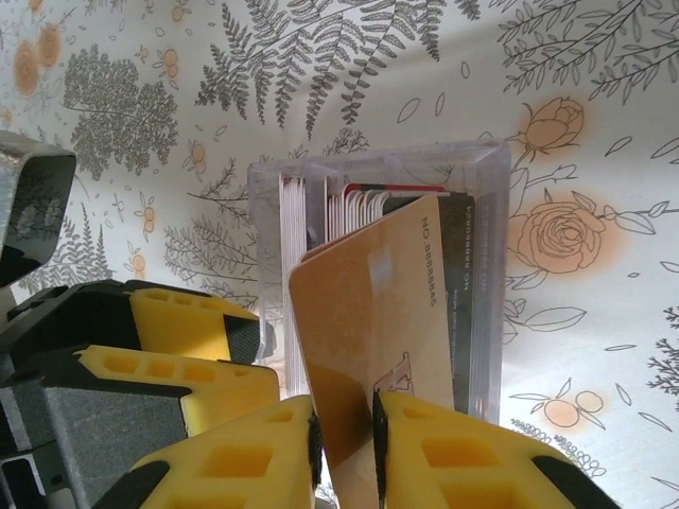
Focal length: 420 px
> Find the distance between the tan card at 371,318 and the camera.
About 97 millimeters.
> Estimate the true distance between the point at 158,413 and the tan card at 371,318.
I get 69 millimeters.
> Tell me how far into the scene the point at 4,376 sits, measured from the camera.
Estimated at 121 millimeters.
> Tell me if the point at 279,432 is beyond 110 millimeters from the camera. (yes/no)
No.
> If I'm looking through this camera, how far away is the point at 38,29?
Its depth is about 312 millimeters.
> From where the camera is, is the point at 549,360 the more distant one compared to the point at 158,413? (yes/no)
Yes.
> The point at 530,100 — depth?
I'd say 149 millimeters.
